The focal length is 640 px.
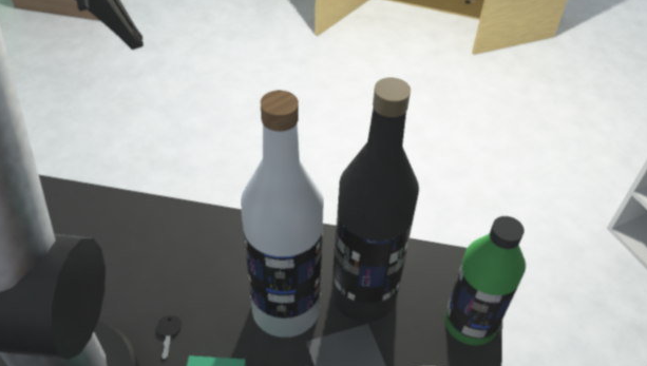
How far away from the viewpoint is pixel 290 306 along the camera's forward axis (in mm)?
650

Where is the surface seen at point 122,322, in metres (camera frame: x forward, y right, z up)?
(0.703, -0.220, -0.153)

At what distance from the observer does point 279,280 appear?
0.613 m

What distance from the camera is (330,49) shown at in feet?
7.019

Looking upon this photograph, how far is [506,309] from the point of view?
2.144ft

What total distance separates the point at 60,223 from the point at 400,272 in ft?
1.397

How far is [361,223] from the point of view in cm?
58.7

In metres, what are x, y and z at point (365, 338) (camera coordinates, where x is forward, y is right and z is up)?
(0.690, 0.046, -0.169)

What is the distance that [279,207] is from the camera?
1.800 feet

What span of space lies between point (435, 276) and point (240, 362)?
26.3 cm

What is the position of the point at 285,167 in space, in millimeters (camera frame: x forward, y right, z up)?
(531, -31, 13)

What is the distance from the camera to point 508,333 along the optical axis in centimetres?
143.1

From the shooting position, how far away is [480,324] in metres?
0.661

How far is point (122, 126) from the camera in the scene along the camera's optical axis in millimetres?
1859
